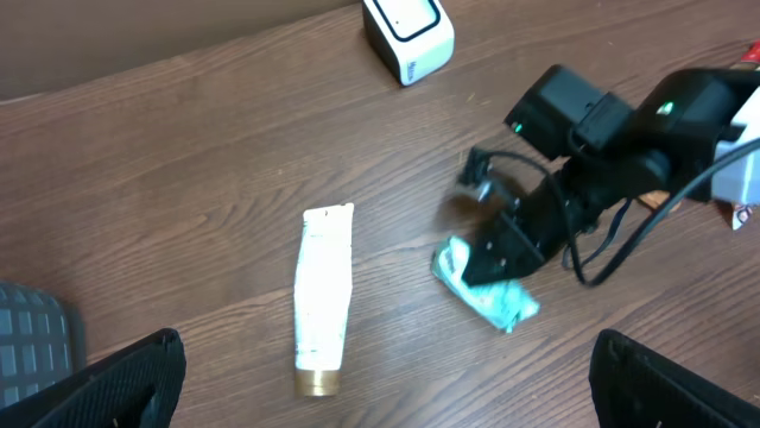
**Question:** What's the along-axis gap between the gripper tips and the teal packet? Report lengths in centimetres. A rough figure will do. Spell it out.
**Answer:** twenty-eight centimetres

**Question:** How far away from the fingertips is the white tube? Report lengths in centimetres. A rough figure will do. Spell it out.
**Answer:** thirty-six centimetres

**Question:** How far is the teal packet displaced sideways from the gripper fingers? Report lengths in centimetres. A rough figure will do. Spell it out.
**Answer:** right by fourteen centimetres

